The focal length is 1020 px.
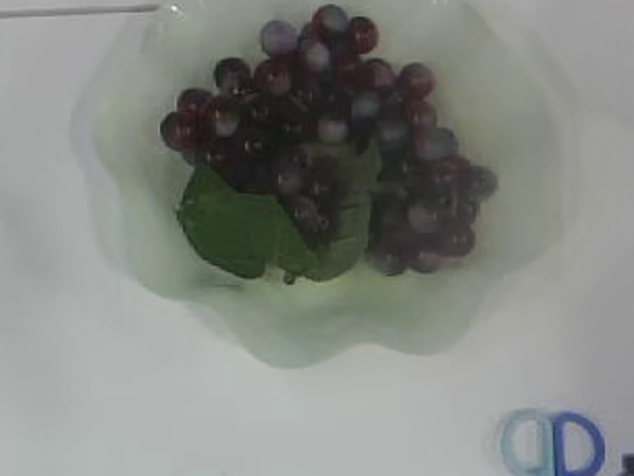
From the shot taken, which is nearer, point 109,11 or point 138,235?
point 138,235

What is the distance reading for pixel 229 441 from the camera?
49.5 cm

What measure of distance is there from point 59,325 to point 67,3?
0.181m

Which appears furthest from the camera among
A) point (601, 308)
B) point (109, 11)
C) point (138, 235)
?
point (109, 11)

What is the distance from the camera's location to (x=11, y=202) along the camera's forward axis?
0.534 metres

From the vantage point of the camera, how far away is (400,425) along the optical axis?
501 mm

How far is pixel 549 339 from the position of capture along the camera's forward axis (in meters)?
0.520

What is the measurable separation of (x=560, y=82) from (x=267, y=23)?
177 mm

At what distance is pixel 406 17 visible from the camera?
53.4 cm

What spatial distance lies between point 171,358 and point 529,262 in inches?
7.12

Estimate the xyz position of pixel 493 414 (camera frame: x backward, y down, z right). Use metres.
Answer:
(-0.505, 0.089, 0.089)

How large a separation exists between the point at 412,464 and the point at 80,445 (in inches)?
6.24

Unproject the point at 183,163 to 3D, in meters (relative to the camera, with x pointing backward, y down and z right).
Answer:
(-0.495, -0.035, -0.063)

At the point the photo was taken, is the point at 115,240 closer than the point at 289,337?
No

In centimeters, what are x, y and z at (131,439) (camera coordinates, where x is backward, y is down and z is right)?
(-49.4, 9.6, -8.8)

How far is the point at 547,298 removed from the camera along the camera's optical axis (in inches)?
20.79

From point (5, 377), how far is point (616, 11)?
1.279 ft

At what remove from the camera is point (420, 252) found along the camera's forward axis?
50.3cm

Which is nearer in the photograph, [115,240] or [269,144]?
[269,144]

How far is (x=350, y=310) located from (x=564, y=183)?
0.475ft

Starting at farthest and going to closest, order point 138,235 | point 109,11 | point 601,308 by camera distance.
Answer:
point 109,11, point 601,308, point 138,235

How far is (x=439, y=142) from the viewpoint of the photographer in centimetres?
49.6

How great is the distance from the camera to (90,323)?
1.684 feet
